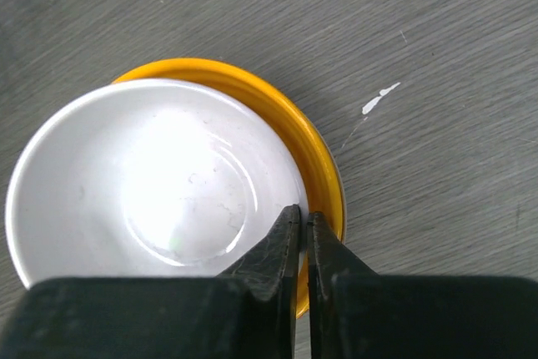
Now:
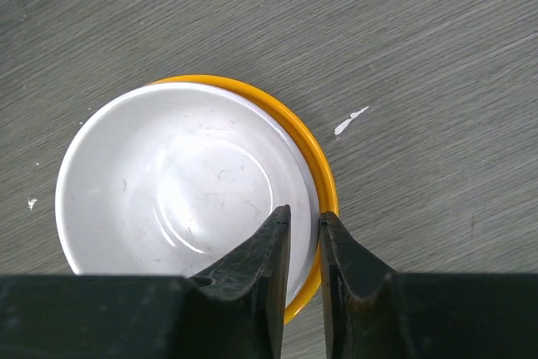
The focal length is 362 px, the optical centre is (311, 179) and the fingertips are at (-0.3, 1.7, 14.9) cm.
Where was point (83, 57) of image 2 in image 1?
[107, 39]
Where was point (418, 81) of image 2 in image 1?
[457, 52]
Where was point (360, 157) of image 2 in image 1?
[390, 138]
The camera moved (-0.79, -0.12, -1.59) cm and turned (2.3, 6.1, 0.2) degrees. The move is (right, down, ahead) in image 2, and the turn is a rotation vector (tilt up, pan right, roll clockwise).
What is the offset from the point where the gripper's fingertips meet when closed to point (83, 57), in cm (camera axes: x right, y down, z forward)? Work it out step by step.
Match in image 1: (107, 39)
Lens distortion: small
With the camera's turn undone = (107, 39) rotated by (-2.3, -6.1, -0.2) degrees = (56, 47)
Parallax in x = 56 - 83 = -27 px
Pixels from centre = 56 - 311 = -255 px
Depth = (focal length * move right - pixels from centre * move ahead) / parallax = (362 * (-0.79) - (-255) * (-1.59)) / (-27) = (-285.98 - 405.45) / (-27) = -691.43 / (-27) = 25.6 cm
Right of the camera ≈ -16.3 cm
Down from the camera ≈ -8.7 cm
Offset = (right, down, depth) - fingertips = (-16.3, -8.7, 25.6) - (-0.3, 1.7, 14.9) = (-16.0, -10.4, 10.7) cm
Between the fingers? no
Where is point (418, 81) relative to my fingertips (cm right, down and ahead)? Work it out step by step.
Match in image 1: (457, 52)
Lens distortion: small
With the camera's turn undone = (457, 52) rotated by (-2.3, -6.1, -0.2) degrees = (412, 72)
Parallax in y = 72 - 81 = -9 px, too small to triangulate
Estimated depth ≈ 22.4 cm
Right of the camera = (x - centre x) * depth / focal length = (418 - 311) * 22.4 / 362 = 6.6 cm
Down from the camera = (y - centre y) * depth / focal length = (81 - 179) * 22.4 / 362 = -6.1 cm
Offset = (right, down, depth) - fingertips = (6.6, -6.1, 22.4) - (-0.3, 1.7, 14.9) = (6.9, -7.8, 7.5) cm
Between the fingers? no
